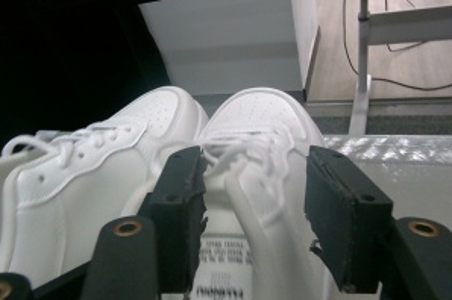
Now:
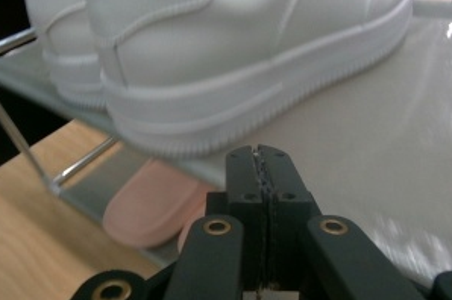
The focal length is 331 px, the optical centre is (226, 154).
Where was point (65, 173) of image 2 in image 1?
out of view
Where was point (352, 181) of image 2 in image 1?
out of view
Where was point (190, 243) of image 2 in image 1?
on the gripper
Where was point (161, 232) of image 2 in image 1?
out of view
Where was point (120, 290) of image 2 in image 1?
on the gripper
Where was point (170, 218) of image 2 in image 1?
out of view
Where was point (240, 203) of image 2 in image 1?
on the gripper
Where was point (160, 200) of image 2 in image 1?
out of view
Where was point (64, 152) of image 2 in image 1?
out of view
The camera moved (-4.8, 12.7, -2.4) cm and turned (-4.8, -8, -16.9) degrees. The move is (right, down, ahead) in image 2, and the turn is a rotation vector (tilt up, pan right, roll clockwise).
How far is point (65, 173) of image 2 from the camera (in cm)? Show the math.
In image 1: out of view, so can't triangulate
Estimated depth ≈ 45.5 cm
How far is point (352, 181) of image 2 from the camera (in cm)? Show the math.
In image 1: out of view, so can't triangulate
Estimated depth ≈ 16.3 cm
